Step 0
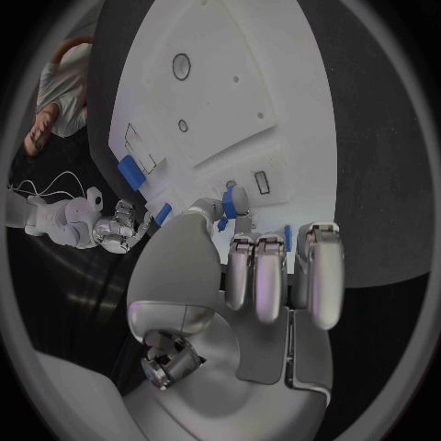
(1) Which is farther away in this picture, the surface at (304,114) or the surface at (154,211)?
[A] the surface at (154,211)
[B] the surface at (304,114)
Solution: [A] the surface at (154,211)
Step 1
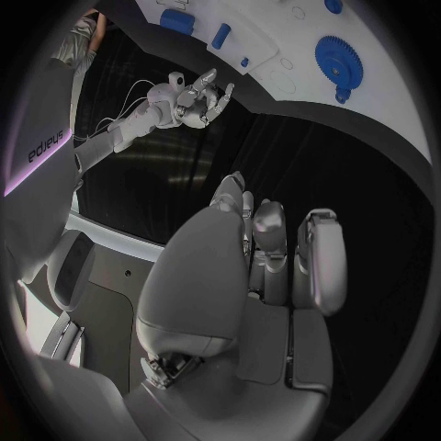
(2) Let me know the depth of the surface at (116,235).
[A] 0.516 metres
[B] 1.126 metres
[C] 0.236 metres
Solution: [B] 1.126 metres
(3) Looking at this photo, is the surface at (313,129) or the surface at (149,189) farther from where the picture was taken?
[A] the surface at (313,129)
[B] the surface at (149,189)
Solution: [B] the surface at (149,189)
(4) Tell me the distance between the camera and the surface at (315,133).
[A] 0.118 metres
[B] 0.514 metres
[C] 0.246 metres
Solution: [C] 0.246 metres
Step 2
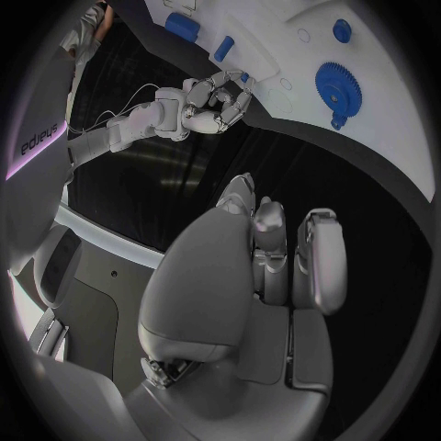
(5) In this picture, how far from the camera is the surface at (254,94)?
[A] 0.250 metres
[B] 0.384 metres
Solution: [A] 0.250 metres
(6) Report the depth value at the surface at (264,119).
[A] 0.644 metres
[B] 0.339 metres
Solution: [B] 0.339 metres
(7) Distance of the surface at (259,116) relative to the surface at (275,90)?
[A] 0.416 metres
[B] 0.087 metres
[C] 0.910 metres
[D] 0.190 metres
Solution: [D] 0.190 metres
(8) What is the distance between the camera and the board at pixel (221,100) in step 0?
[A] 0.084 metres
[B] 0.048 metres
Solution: [A] 0.084 metres
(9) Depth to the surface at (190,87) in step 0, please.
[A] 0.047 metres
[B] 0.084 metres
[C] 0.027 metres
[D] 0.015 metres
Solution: [B] 0.084 metres
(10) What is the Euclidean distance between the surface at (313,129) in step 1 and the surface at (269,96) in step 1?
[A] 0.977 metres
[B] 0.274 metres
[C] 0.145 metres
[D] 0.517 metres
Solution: [C] 0.145 metres
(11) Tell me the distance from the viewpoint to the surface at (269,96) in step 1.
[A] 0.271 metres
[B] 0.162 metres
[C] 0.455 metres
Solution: [A] 0.271 metres
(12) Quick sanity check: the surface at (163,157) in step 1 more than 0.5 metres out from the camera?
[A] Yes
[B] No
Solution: [A] Yes
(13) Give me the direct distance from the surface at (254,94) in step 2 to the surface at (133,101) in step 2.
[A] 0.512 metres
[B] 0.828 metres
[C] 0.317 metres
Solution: [B] 0.828 metres
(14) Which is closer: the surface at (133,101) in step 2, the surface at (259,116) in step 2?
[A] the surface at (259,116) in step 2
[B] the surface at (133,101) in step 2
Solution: [A] the surface at (259,116) in step 2
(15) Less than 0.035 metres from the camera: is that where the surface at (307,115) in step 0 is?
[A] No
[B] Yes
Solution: [A] No
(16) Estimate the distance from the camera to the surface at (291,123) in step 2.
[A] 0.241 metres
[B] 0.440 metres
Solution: [A] 0.241 metres
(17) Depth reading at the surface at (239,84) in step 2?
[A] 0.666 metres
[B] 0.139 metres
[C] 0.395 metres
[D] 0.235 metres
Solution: [D] 0.235 metres
